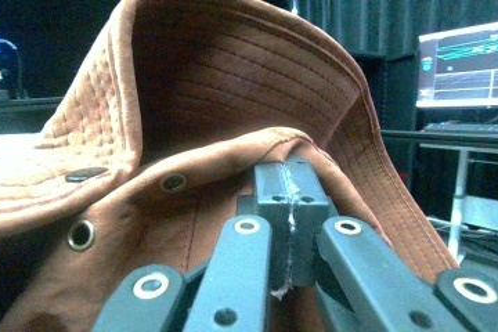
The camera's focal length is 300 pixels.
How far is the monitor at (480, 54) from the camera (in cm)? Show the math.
Physical span ≈ 35.0 cm
Endpoints: (480, 25), (480, 107)
Span in pixels = 107 − 25 = 82 px
Depth = focal length × physical span / span in pixels = 300 × 35.0 / 82 = 128.0 cm
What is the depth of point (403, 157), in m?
1.620
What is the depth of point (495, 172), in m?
1.538
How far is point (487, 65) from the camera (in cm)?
130.3
